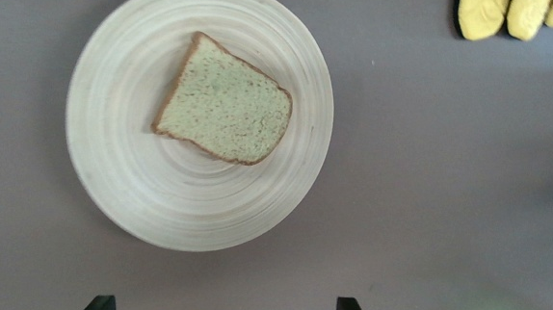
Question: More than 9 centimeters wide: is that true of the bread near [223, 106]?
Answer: Yes

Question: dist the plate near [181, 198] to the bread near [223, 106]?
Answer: 12.1 centimeters

